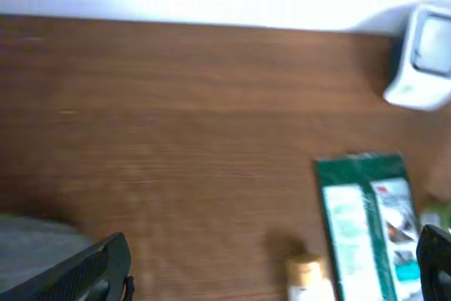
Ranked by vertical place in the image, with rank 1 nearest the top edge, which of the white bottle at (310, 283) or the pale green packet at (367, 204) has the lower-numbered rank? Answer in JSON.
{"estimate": "the pale green packet"}

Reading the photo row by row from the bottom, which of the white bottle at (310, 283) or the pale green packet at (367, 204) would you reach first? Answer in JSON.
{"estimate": "the white bottle"}

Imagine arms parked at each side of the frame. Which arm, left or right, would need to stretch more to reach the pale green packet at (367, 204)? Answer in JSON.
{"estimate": "left"}

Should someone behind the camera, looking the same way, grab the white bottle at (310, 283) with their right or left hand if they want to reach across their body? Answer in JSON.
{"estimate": "left"}

